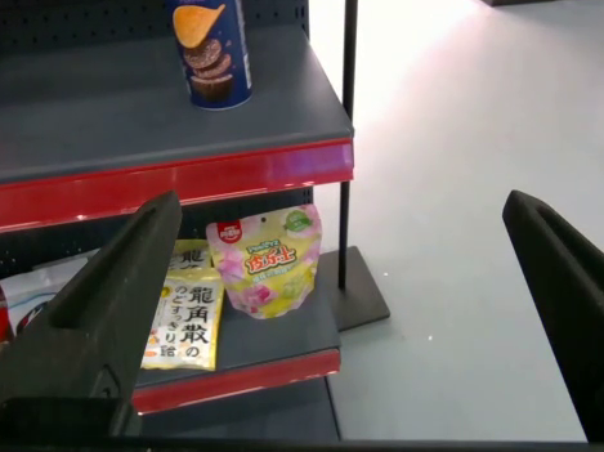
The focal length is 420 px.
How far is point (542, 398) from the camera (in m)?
1.217
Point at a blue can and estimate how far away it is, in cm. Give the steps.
Location: (207, 14)
Endpoints: (179, 51), (245, 41)
Size in the image = √((245 - 179)² + (51 - 41)²) = 67 px
Real size ≈ 6.4 cm
Depth = focal length · real size / size in the image = 420 · 6.4 / 67 = 40.1 cm
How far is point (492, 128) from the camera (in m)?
2.094
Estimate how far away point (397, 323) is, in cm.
138.0
